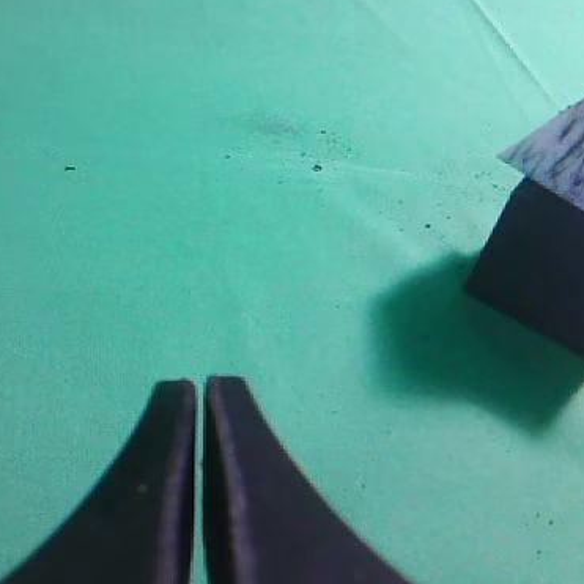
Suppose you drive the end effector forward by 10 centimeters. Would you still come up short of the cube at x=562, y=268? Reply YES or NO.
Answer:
YES
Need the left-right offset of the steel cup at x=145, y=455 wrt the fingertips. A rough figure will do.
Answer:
no steel cup visible
